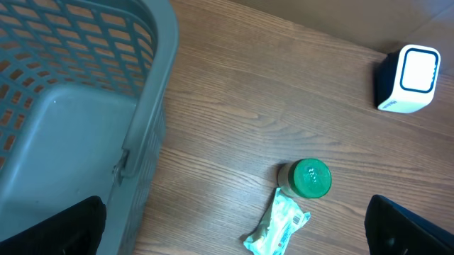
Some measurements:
the jar at (305, 174) width (inches): 2.4
further back: the grey basket at (89, 49) or the jar at (305, 174): jar
the jar at (305, 174) length (inches): 3.8
